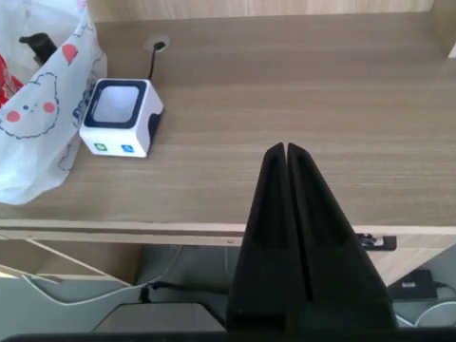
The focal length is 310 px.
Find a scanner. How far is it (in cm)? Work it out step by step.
Position in the image: (119, 116)
Opposite edges: (109, 155), (136, 79)
Size in pixels = √((136 − 109)² + (155 − 79)²) = 81 px
Actual size ≈ 12.9 cm
Depth = focal length × actual size / size in pixels = 310 × 12.9 / 81 = 49.4 cm
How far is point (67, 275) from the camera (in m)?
1.053
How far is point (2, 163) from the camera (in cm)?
38.4
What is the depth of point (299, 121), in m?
0.520
